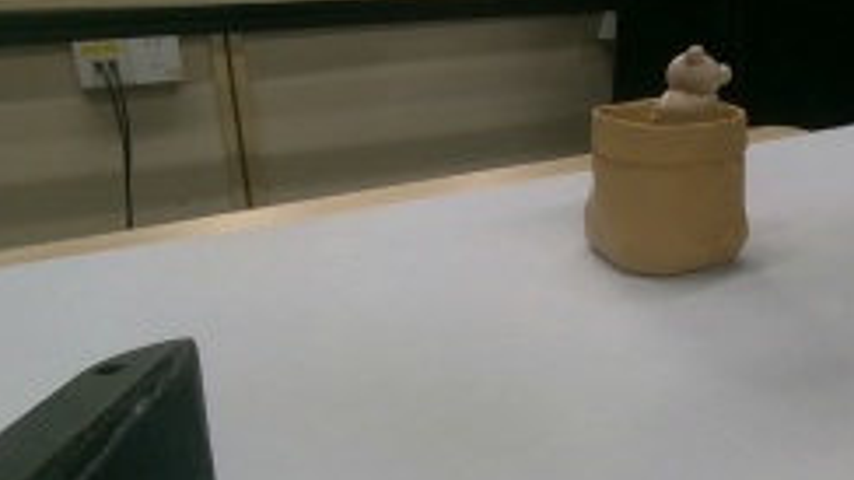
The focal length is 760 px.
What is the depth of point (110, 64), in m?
1.296
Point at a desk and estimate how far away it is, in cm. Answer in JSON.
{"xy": [393, 103], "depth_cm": 158.4}
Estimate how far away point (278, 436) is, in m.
0.269
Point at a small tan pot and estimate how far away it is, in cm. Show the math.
Position in the image: (663, 183)
Edges: (666, 124), (666, 275)
Apparent span = 275 − 124 = 151 px
True span ≈ 7.4 cm
Distance = focal length × true span ÷ apparent span = 760 × 7.4 ÷ 151 = 37.2 cm
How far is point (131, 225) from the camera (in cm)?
144.3
